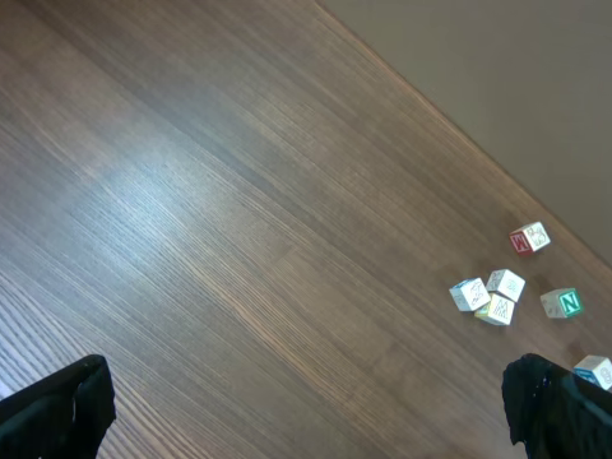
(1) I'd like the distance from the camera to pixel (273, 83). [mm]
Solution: 532 mm
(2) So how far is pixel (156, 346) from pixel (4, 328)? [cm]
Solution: 15 cm
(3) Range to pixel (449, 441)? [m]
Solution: 0.47 m
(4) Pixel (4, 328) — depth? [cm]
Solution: 42 cm
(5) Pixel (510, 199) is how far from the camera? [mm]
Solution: 558 mm
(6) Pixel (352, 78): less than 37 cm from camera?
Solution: no
